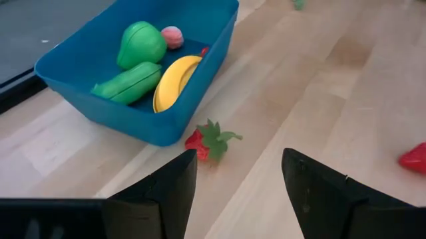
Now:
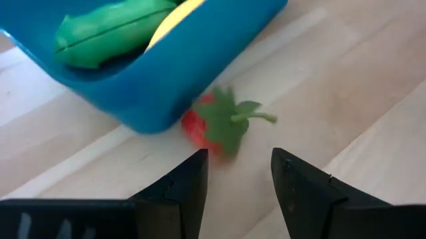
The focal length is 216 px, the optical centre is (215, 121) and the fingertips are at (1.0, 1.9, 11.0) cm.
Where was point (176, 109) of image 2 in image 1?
[183, 127]
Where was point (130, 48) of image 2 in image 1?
[141, 95]
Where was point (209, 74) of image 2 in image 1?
[196, 103]
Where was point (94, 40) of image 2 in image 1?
[120, 95]
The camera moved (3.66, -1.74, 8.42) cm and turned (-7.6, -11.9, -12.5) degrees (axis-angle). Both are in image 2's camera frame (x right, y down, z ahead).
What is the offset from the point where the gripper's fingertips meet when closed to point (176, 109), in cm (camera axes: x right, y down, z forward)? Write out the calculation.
In image 1: (183, 127)
Lens distortion: small
Corrected for the turn = (183, 127) rotated by (7.6, 11.9, 12.5) degrees = (230, 96)
Parallax in x = 230 − 176 = 54 px
Pixels from centre = 230 − 215 = 15 px
Depth = (focal length × move right − pixels from centre × move ahead) / parallax = (216 × 3.66 − 15 × 8.42) / 54 = (790.56 − 126.3) / 54 = 664.26 / 54 = 12.3 cm
Right of the camera = (x − centre x) × depth / focal length = (176 − 215) × 12.3 / 216 = -2.2 cm
Down from the camera = (y − centre y) × depth / focal length = (109 − 121) × 12.3 / 216 = -0.7 cm
From the fingertips = (right, down, depth) − fingertips = (-2.2, -0.7, 12.3) − (1.0, 1.9, 11.0) = (-3.2, -2.6, 1.3) cm
Would the fingertips close on that exact spot? no
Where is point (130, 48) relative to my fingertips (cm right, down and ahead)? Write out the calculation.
In image 1: (141, 95)
Lens distortion: small
Corrected for the turn = (141, 95) rotated by (7.6, 11.9, 12.5) degrees = (197, 57)
Parallax in x = 197 − 130 = 67 px
Pixels from centre = 197 − 215 = -18 px
Depth = (focal length × move right − pixels from centre × move ahead) / parallax = (216 × 3.66 − (-18) × 8.42) / 67 = (790.56 − (-151.56)) / 67 = 942.12 / 67 = 14.1 cm
Right of the camera = (x − centre x) × depth / focal length = (130 − 215) × 14.1 / 216 = -5.5 cm
Down from the camera = (y − centre y) × depth / focal length = (48 − 121) × 14.1 / 216 = -4.8 cm
From the fingertips = (right, down, depth) − fingertips = (-5.5, -4.8, 14.1) − (1.0, 1.9, 11.0) = (-6.5, -6.7, 3.1) cm
Would the fingertips close on that exact spot? no
